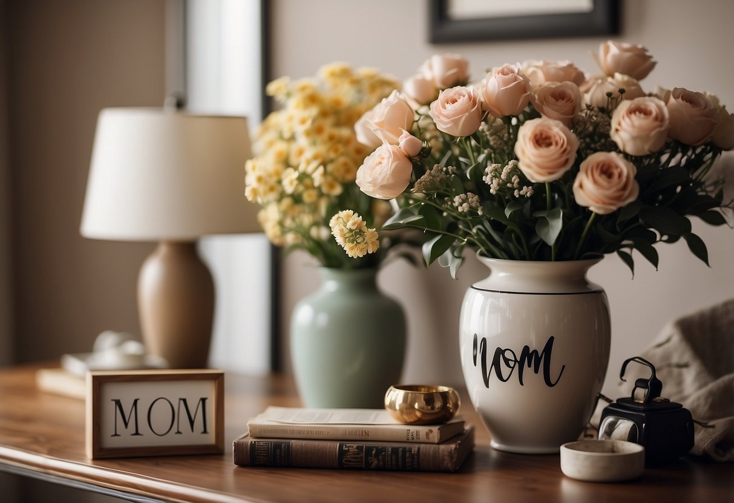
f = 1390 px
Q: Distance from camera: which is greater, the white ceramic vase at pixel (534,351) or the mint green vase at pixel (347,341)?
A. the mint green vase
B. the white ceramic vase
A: A
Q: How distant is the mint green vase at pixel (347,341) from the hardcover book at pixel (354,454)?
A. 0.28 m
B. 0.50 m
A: A
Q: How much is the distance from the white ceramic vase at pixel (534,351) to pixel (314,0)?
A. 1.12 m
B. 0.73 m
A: B
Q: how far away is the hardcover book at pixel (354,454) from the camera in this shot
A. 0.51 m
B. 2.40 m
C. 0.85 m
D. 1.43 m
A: D
